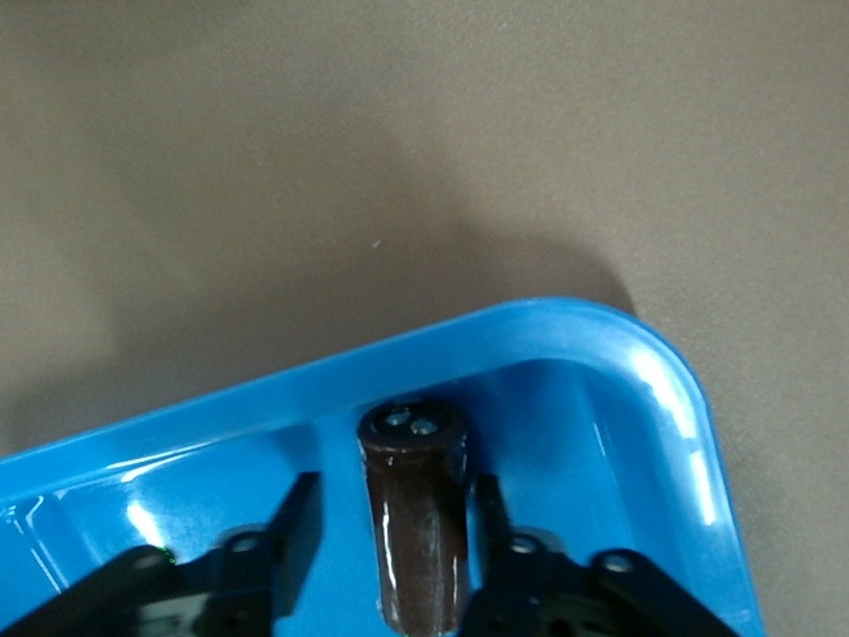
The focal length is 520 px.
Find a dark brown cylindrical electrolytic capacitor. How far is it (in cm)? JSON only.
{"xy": [411, 441], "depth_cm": 13.0}
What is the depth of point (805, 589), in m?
0.156
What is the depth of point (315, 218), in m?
0.143
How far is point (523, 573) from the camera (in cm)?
10.5
